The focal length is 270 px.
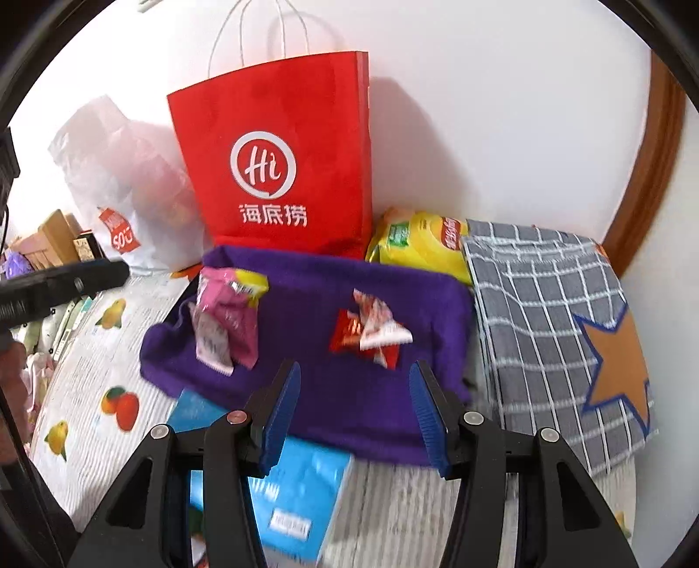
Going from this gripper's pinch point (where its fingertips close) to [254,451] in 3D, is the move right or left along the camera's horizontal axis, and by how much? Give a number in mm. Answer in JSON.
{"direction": "left", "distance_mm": 31}

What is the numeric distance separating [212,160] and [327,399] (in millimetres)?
295

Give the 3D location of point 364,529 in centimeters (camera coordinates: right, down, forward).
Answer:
(0.8, 19.1, 16.1)

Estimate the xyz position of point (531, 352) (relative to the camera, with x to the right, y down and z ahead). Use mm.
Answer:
(182, 57, 231)

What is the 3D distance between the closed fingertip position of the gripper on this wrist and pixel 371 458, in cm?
11.6

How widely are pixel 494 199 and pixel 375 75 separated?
0.25m

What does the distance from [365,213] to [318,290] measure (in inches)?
4.35

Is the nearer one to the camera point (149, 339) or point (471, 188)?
point (149, 339)

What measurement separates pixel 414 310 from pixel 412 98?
0.27m

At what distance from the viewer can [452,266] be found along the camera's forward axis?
0.32 m

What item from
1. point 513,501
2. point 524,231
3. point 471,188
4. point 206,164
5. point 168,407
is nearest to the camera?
point 513,501

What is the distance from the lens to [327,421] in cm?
22.7

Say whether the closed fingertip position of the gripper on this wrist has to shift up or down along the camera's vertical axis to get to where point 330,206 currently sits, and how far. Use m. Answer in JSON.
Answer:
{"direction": "up", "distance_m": 0.136}

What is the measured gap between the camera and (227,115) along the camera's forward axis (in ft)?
0.69

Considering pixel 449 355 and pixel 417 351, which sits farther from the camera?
pixel 417 351

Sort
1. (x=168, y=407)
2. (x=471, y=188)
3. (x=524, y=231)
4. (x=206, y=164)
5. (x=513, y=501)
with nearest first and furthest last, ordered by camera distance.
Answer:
(x=513, y=501), (x=168, y=407), (x=206, y=164), (x=524, y=231), (x=471, y=188)

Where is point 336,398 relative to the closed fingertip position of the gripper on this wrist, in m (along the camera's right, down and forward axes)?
(-0.019, 0.059, 0.113)

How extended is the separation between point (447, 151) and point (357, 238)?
0.18 meters

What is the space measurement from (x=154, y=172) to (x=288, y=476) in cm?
39.9

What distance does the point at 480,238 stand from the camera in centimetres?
31.7

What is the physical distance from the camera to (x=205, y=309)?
0.24 meters

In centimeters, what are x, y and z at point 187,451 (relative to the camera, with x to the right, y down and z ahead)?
(-5.1, 4.7, 6.1)

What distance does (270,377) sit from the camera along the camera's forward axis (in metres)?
0.26

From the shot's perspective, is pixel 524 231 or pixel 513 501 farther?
pixel 524 231

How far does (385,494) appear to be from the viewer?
0.18 m

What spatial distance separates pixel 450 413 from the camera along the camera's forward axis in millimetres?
78

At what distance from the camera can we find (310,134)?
0.727ft
